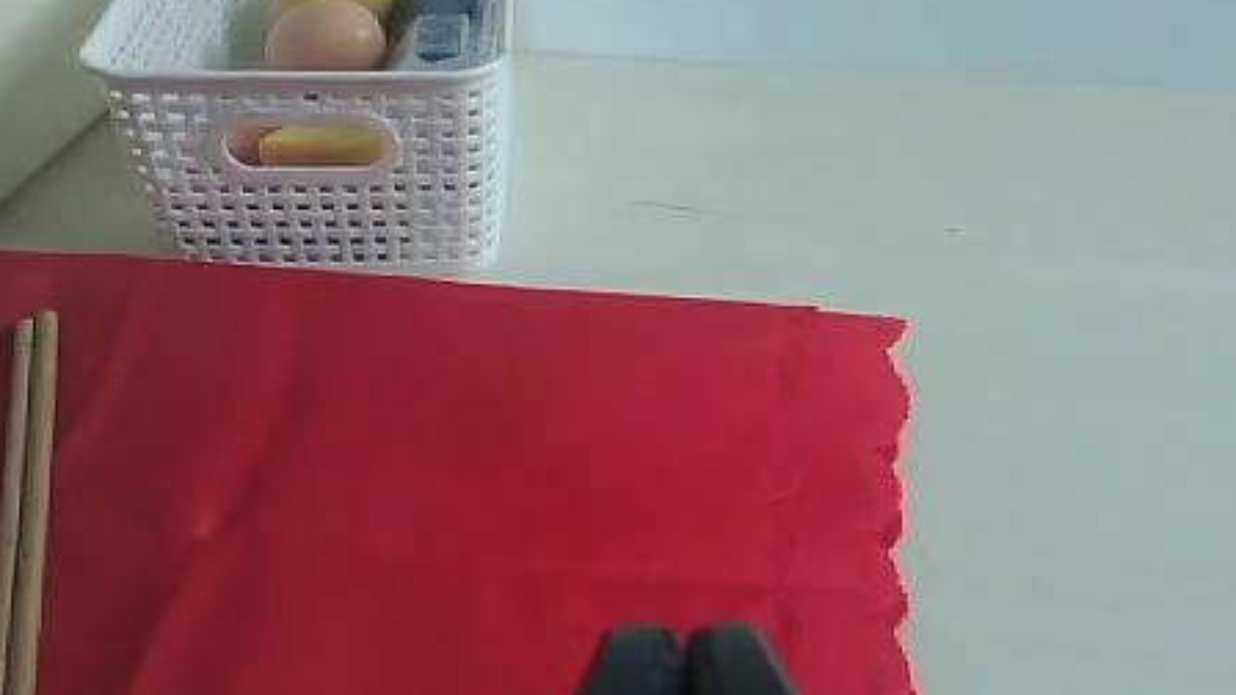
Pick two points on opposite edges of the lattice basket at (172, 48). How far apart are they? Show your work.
True size ~ 14.5 cm
Opposite edges: (83, 59), (508, 73)
Apparent size = sqrt((508 - 83)**2 + (73 - 59)**2) = 425 px
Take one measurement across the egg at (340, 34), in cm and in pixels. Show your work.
True size ~ 5.0 cm
Opposite edges: (268, 34), (384, 34)
Apparent size = 384 - 268 = 116 px
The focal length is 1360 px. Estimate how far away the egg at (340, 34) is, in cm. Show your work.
Depth = focal length * true size / apparent size = 1360 * 5.0 / 116 = 58.6 cm
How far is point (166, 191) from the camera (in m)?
0.498
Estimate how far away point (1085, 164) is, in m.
0.608
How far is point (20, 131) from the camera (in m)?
0.541
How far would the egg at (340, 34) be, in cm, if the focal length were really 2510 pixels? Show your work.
Depth = focal length * true size / apparent size = 2510 * 5.0 / 116 = 108.2 cm
